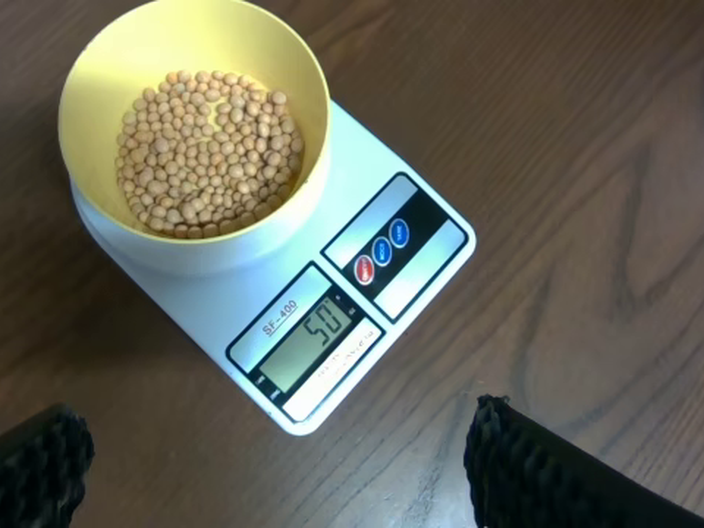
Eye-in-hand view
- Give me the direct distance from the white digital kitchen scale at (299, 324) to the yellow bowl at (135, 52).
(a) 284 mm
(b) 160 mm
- (b)
